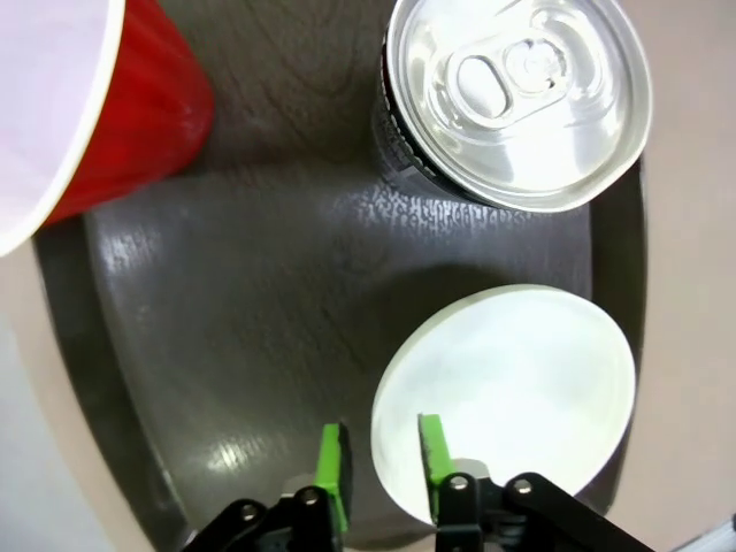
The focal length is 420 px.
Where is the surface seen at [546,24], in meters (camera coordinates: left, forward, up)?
(-0.050, 0.093, 0.071)

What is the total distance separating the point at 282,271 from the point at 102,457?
5.57 inches

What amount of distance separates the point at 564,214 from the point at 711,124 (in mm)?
128

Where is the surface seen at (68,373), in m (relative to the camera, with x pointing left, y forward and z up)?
(0.147, 0.164, -0.045)

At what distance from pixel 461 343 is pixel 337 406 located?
84 millimetres

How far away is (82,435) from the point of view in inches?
7.98

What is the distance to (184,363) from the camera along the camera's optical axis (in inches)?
7.52

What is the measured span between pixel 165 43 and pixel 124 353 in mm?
157

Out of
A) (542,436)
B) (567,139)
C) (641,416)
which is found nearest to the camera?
(567,139)

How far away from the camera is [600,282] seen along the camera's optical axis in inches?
7.40

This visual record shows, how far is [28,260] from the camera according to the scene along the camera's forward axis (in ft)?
0.579

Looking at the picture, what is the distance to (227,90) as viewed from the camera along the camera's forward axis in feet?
0.533

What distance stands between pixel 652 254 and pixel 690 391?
0.111m

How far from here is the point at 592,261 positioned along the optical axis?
188mm

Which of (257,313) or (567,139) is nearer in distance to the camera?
(567,139)

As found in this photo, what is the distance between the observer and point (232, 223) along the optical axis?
0.579ft

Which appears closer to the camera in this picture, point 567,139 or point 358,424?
point 567,139

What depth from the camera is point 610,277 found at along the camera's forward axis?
0.599 feet

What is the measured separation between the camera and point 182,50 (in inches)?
4.57

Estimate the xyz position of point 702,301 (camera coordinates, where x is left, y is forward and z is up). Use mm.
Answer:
(-207, 199, -12)

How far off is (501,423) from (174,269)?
160 millimetres

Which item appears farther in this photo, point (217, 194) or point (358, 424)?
point (358, 424)

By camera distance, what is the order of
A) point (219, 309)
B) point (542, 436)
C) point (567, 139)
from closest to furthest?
point (567, 139) < point (542, 436) < point (219, 309)
